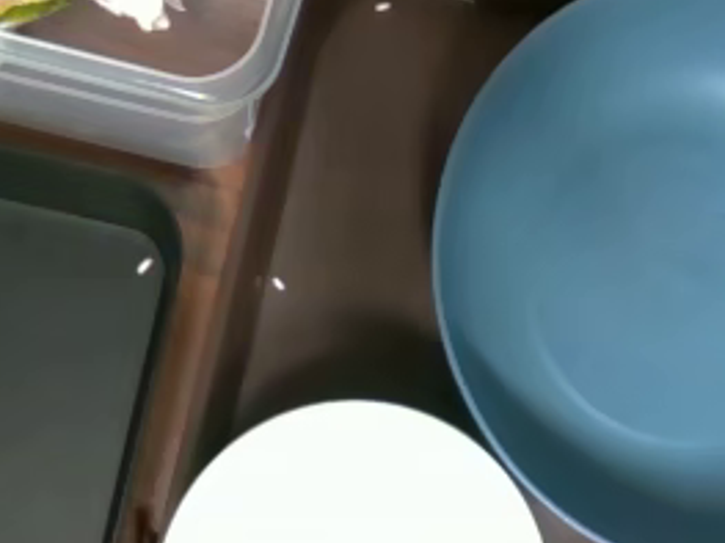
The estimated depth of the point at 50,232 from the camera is 32 cm.
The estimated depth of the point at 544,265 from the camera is 33 cm.
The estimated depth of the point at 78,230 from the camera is 32 cm.
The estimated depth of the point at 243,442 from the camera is 27 cm.
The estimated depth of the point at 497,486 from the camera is 29 cm.
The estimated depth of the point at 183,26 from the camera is 34 cm.
